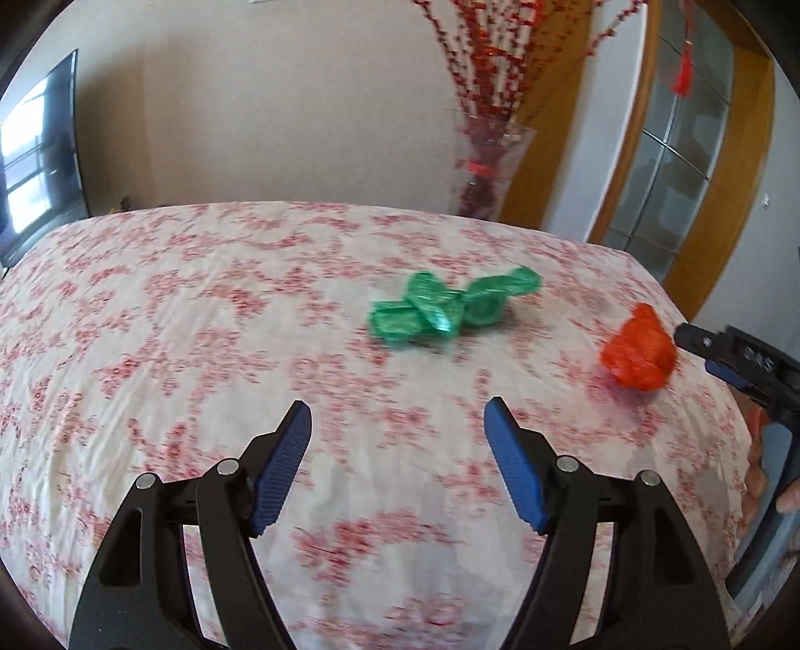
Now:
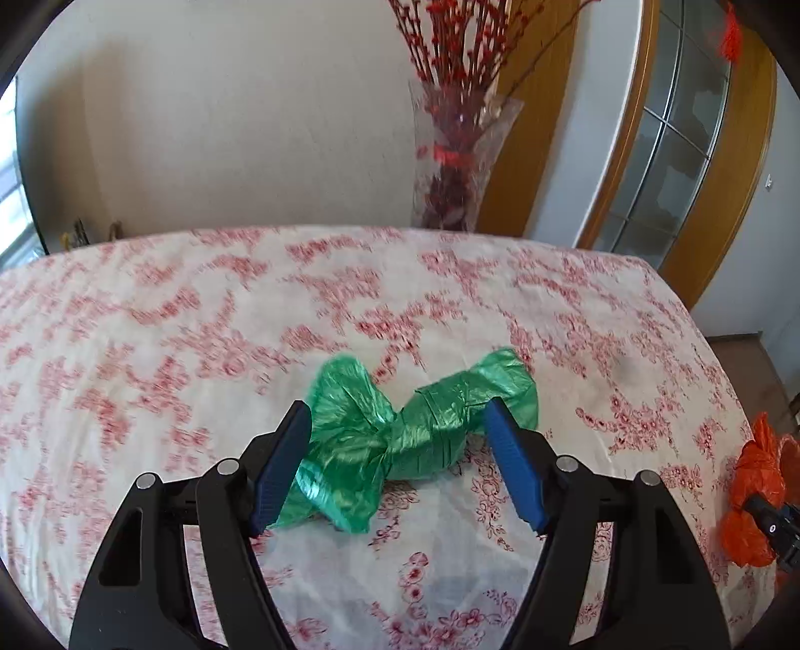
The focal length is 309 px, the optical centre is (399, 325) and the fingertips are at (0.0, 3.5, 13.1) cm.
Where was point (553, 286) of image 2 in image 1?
[552, 257]
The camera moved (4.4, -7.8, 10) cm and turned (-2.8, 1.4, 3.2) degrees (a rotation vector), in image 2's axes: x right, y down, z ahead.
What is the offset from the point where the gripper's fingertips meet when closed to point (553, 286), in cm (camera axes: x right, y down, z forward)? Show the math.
Same point in image 1: (552, 257)
Lens distortion: too large to triangulate
Estimated depth ≈ 24.6 cm
Right of the camera ≈ 13.5 cm
Down from the camera ≈ -3.4 cm
Offset = (right, down, depth) - fingertips = (13.5, -3.4, 24.6) - (0.0, 3.5, 13.1) = (13.5, -6.9, 11.5) cm
Between the fingers? no
